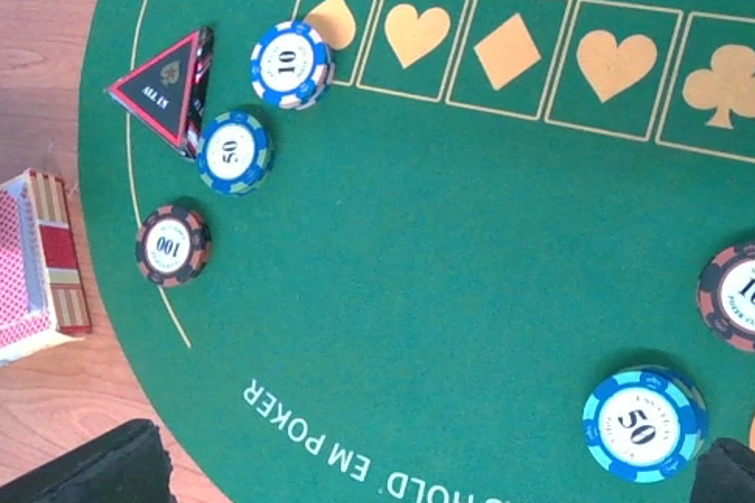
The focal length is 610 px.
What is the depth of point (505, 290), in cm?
25.5
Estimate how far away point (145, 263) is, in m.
0.302
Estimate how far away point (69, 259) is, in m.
0.323
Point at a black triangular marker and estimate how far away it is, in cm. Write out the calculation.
Position in the image: (164, 94)
Opposite edges: (148, 125), (211, 50)
Apparent size = √((211 - 148)² + (125 - 50)²) = 98 px
Physical size ≈ 5.0 cm
Depth = focal length × physical size / apparent size = 610 × 5.0 / 98 = 31.1 cm
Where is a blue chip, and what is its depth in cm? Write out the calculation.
Position in the image: (640, 421)
Opposite edges: (602, 466), (679, 388)
Apparent size = √((679 - 602)² + (466 - 388)²) = 110 px
Physical size ≈ 4.0 cm
Depth = focal length × physical size / apparent size = 610 × 4.0 / 110 = 22.2 cm
